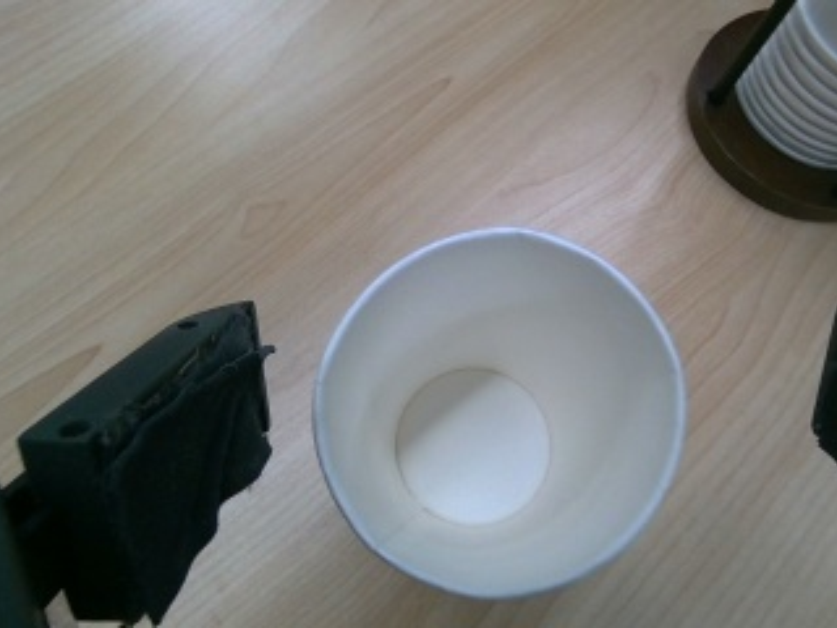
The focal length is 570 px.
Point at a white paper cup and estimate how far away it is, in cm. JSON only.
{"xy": [498, 412], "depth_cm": 20.3}
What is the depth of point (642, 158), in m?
0.245
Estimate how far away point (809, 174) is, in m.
0.234
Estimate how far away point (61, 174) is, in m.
0.223
